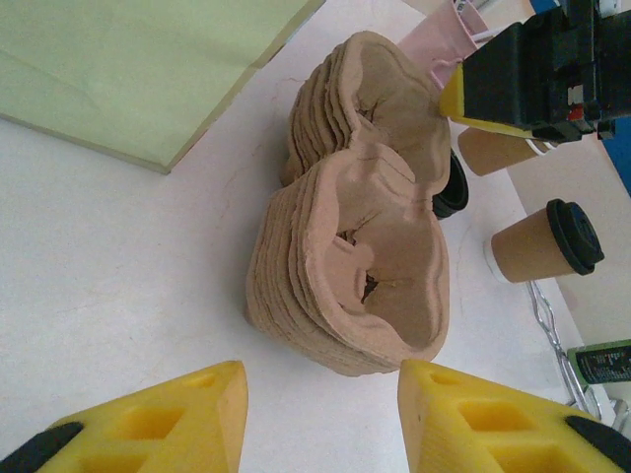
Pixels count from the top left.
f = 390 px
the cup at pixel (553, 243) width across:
2.8 in.
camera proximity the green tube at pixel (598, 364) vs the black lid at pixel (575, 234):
The black lid.
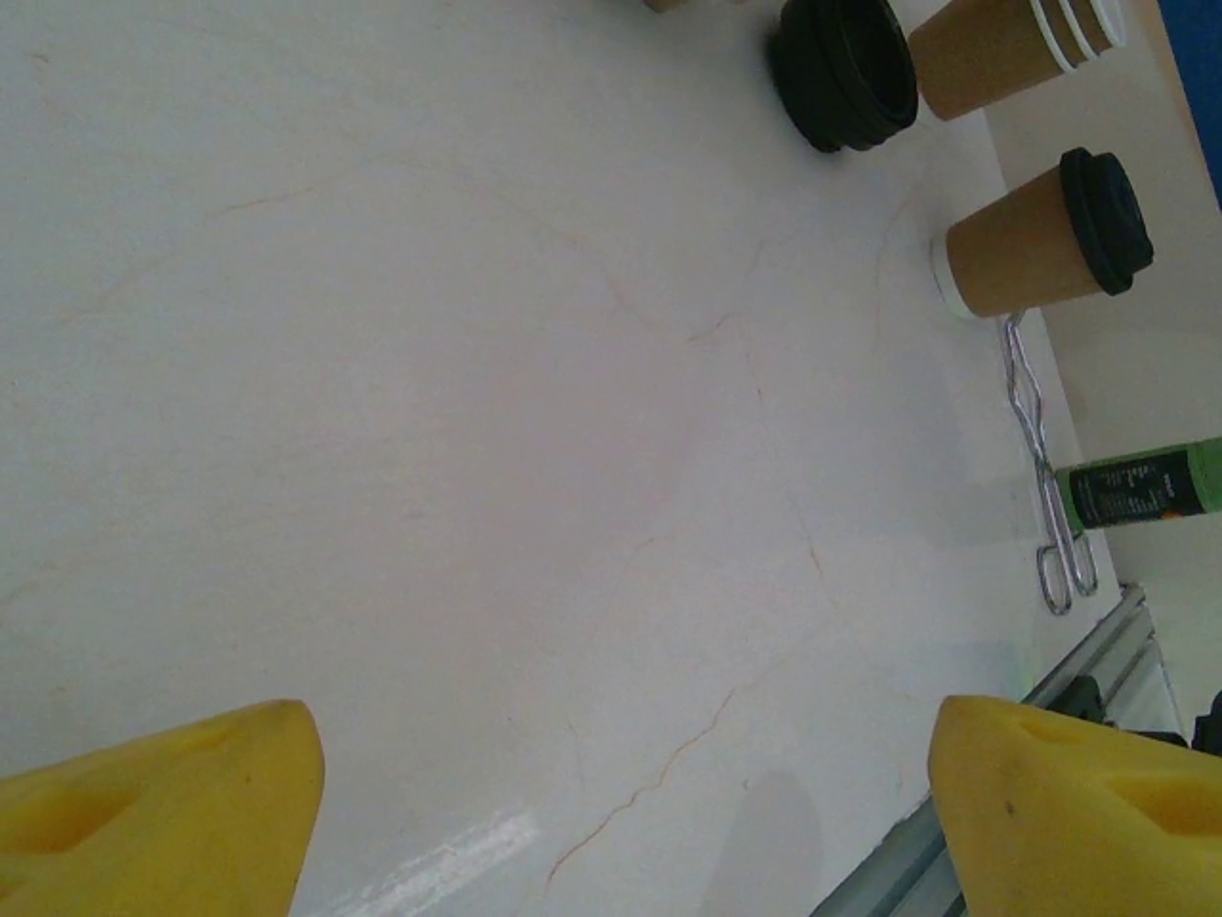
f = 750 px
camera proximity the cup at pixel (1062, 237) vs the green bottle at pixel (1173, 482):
The cup.
